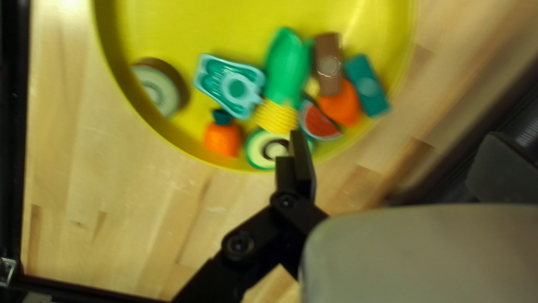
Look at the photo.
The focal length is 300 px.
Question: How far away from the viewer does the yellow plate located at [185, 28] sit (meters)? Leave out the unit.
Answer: 0.248

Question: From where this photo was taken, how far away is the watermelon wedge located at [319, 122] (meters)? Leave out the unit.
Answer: 0.277

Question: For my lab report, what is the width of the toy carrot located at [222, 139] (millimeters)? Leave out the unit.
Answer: 32

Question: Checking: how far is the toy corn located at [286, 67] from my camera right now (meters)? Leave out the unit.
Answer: 0.240

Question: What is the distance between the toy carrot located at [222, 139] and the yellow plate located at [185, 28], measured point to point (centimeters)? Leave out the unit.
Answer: 9.8

